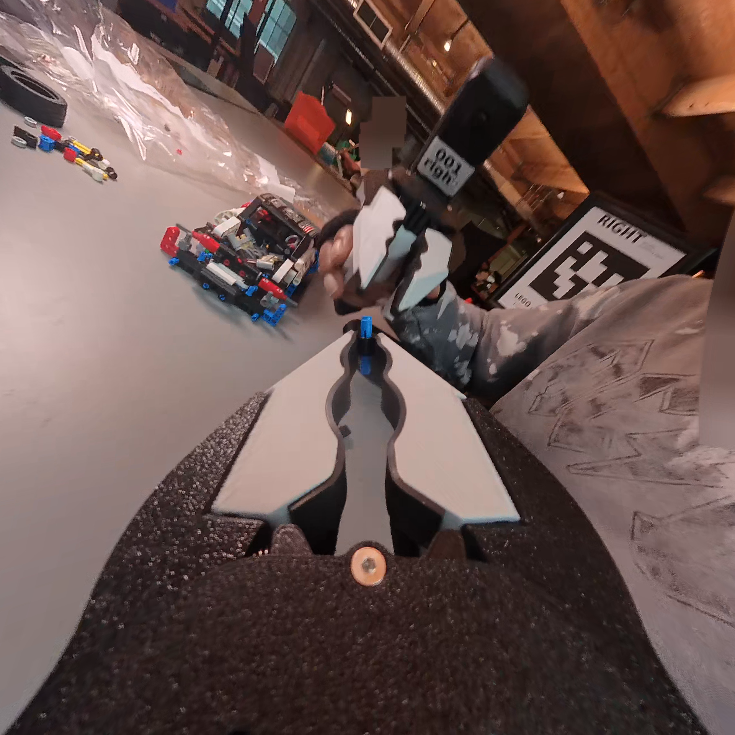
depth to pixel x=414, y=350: 431 mm
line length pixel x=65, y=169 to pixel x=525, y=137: 6344 mm
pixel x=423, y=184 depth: 257 mm
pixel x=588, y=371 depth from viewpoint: 299 mm
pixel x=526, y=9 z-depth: 2965 mm
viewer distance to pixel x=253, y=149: 756 mm
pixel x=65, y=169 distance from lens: 266 mm
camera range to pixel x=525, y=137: 4839 mm
